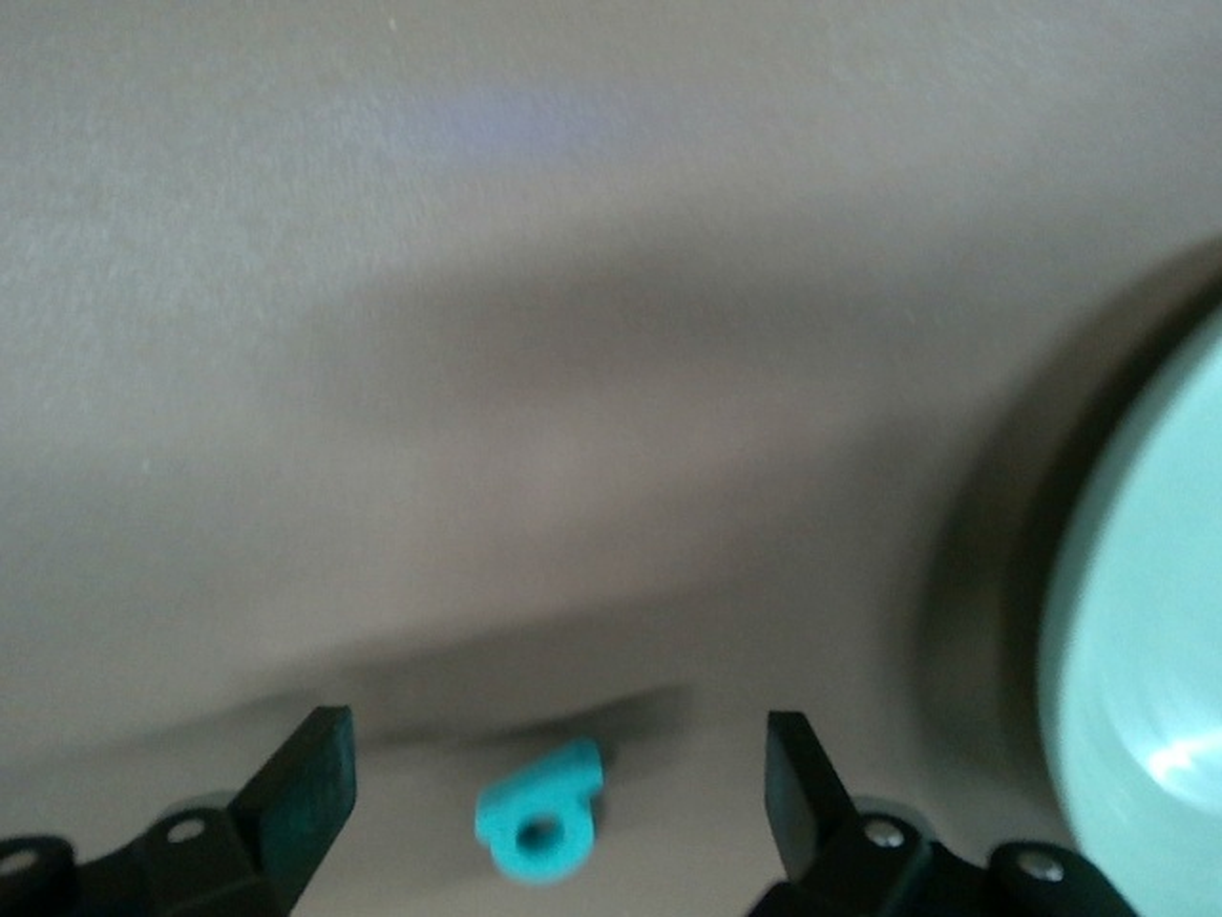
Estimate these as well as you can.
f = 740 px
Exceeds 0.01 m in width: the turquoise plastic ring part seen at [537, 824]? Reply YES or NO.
YES
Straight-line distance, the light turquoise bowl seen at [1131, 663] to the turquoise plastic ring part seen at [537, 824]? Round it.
Approx. 0.15 m
